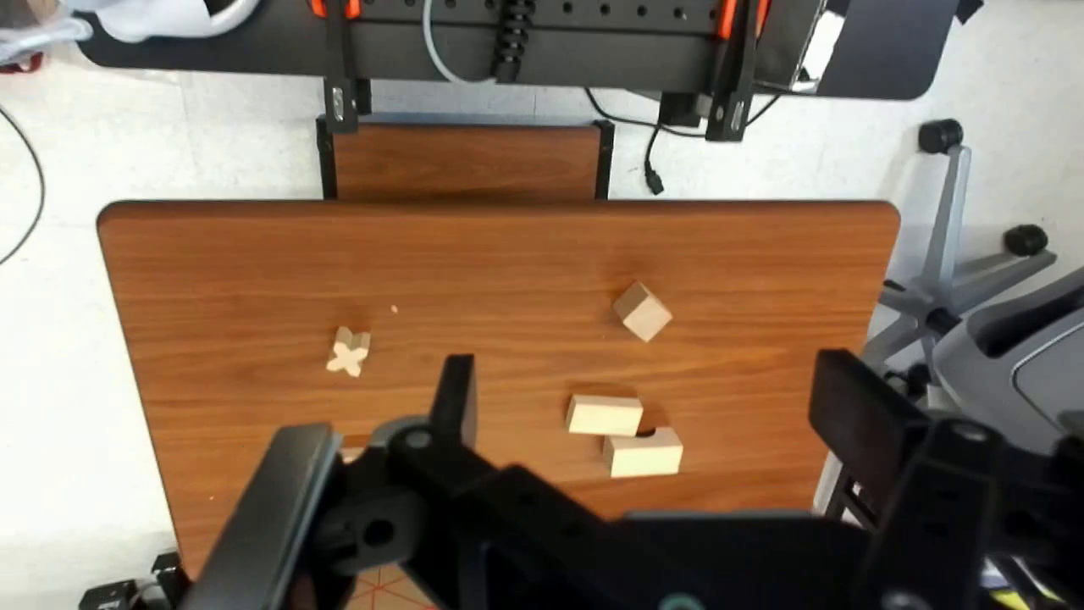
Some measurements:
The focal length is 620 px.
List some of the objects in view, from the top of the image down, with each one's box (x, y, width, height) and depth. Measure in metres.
gray office chair: [862, 119, 194, 254]; 1.279 m
gray office chair: [932, 269, 152, 185]; 0.818 m
wooden cube: [613, 282, 59, 60]; 0.472 m
wooden x-shaped block: [327, 327, 44, 50]; 0.450 m
rectangular wooden block: [566, 395, 78, 41]; 0.524 m
rectangular wooden block: [604, 428, 79, 50]; 0.541 m

